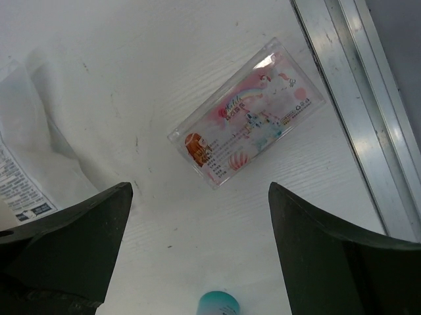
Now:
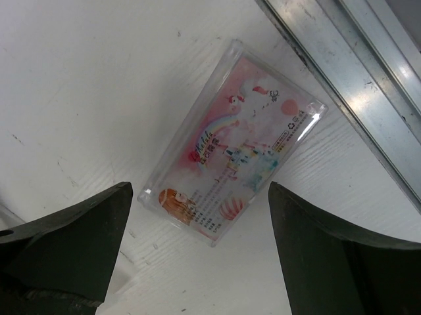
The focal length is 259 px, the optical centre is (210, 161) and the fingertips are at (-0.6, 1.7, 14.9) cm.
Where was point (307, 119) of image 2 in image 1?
[310, 106]
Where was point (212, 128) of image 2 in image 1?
[242, 94]
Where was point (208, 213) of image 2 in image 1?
[219, 160]
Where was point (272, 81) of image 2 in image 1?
[293, 73]
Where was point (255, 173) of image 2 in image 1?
[263, 137]
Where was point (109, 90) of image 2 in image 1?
[173, 49]
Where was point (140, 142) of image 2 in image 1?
[183, 94]
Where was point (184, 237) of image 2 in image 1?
[193, 177]
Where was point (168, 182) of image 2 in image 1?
[196, 128]
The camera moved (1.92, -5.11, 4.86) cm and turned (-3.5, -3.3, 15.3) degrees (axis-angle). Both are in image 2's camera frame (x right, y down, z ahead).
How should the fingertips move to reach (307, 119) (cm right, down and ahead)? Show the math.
Same point in image 1: (310, 106)
Lens distortion: small
Without the rotation = (310, 106) rotated by (3.5, 3.3, -15.3) degrees = (308, 60)
Parallax in y = 60 - 119 = -59 px
Pixels from centre = 60 - 161 = -101 px
Depth = (focal length * move down - pixels from centre * move ahead) / parallax = (259 * (-5.11) - (-101) * 4.86) / (-59) = (-1323.49 - (-490.86)) / (-59) = -832.63 / (-59) = 14.1 cm
Right of the camera = (x - centre x) * depth / focal length = (307 - 210) * 14.1 / 259 = 5.3 cm
Down from the camera = (y - centre y) * depth / focal length = (119 - 161) * 14.1 / 259 = -2.3 cm
From the fingertips = (right, down, depth) - fingertips = (5.3, -2.3, 14.1) - (-0.6, 1.7, 14.9) = (5.9, -4.0, -0.8) cm
Between the fingers? no
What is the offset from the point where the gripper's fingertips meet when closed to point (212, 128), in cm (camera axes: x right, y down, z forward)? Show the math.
Same point in image 1: (242, 94)
Lens distortion: small
Without the rotation = (242, 94) rotated by (3.5, 3.3, -15.3) degrees = (236, 68)
Parallax in y = 68 - 128 = -60 px
Pixels from centre = 68 - 161 = -93 px
Depth = (focal length * move down - pixels from centre * move ahead) / parallax = (259 * (-5.11) - (-93) * 4.86) / (-60) = (-1323.49 - (-451.98)) / (-60) = -871.51 / (-60) = 14.5 cm
Right of the camera = (x - centre x) * depth / focal length = (212 - 210) * 14.5 / 259 = 0.1 cm
Down from the camera = (y - centre y) * depth / focal length = (128 - 161) * 14.5 / 259 = -1.8 cm
From the fingertips = (right, down, depth) - fingertips = (0.1, -1.8, 14.5) - (-0.6, 1.7, 14.9) = (0.7, -3.5, -0.4) cm
Between the fingers? no
